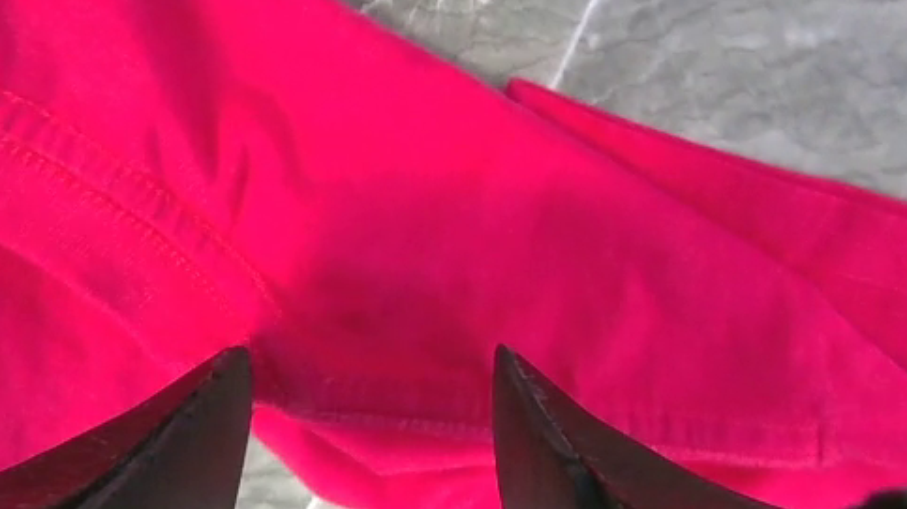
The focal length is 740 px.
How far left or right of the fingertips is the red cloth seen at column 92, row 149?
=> Left: 2.5 inches.
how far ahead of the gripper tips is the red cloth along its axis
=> Around 1.9 inches.
